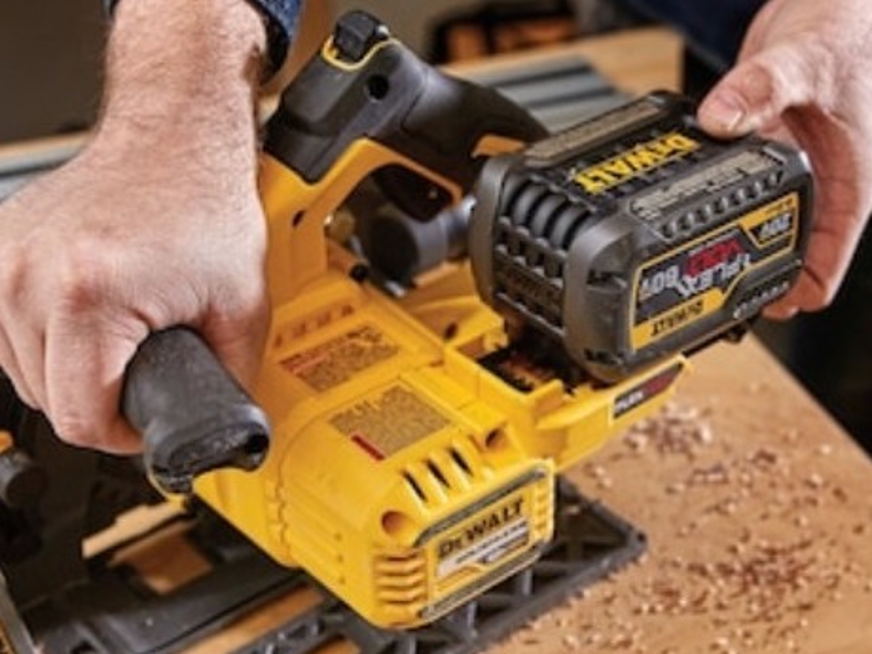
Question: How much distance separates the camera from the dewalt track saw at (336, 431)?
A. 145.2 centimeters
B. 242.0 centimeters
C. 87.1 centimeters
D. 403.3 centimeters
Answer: C

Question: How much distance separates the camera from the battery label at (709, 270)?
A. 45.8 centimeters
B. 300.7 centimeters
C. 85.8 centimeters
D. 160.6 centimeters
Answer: C

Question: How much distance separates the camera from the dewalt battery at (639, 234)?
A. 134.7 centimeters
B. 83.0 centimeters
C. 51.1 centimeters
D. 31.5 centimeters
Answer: B

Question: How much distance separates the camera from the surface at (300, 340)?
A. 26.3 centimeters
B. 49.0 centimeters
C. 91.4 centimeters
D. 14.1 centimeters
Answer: C

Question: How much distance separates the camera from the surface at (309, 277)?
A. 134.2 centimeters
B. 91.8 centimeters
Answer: B

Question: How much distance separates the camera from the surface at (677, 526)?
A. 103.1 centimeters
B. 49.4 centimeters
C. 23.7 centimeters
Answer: A

